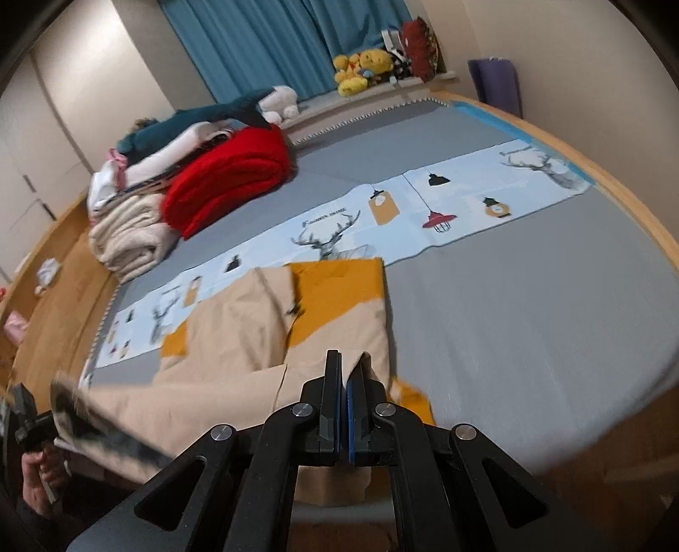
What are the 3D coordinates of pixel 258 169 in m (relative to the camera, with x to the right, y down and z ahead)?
(-0.285, -0.416, 0.827)

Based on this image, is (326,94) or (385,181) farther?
(326,94)

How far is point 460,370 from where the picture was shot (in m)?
0.301

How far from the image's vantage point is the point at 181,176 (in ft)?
2.664

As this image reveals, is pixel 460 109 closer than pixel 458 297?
No

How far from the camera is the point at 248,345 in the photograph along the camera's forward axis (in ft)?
1.324

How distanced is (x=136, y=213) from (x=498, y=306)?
130.9 centimetres

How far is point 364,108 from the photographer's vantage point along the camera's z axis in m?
1.087

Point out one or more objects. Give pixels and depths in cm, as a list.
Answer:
- garment [254, 322]: 43.6 cm

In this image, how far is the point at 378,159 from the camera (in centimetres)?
75.4

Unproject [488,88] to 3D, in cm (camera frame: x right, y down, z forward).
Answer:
(67.0, -89.1, 77.7)

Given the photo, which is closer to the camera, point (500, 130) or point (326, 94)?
point (500, 130)

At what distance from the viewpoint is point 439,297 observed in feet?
1.257

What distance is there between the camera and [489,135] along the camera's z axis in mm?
628

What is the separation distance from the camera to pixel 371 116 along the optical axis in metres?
1.089

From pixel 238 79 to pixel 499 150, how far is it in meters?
1.726

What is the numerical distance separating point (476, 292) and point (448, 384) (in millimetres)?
149

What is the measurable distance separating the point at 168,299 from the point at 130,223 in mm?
534
